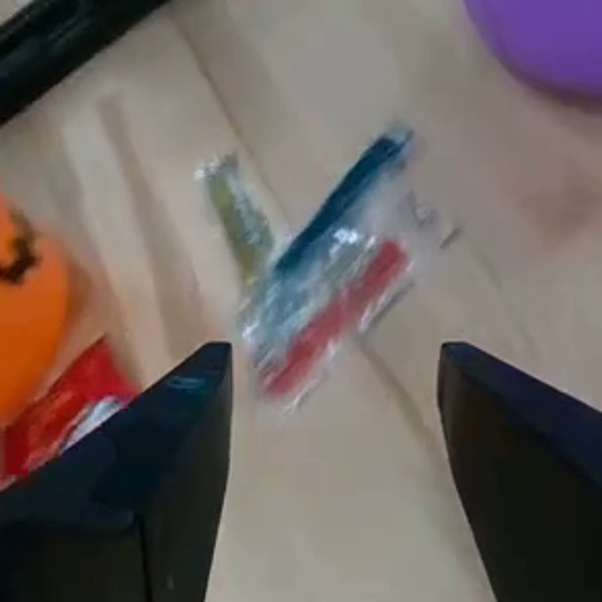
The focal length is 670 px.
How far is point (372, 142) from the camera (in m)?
0.316
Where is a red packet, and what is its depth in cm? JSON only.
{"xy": [93, 391], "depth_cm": 31.2}
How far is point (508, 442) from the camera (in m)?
0.082
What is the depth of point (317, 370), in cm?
27.7
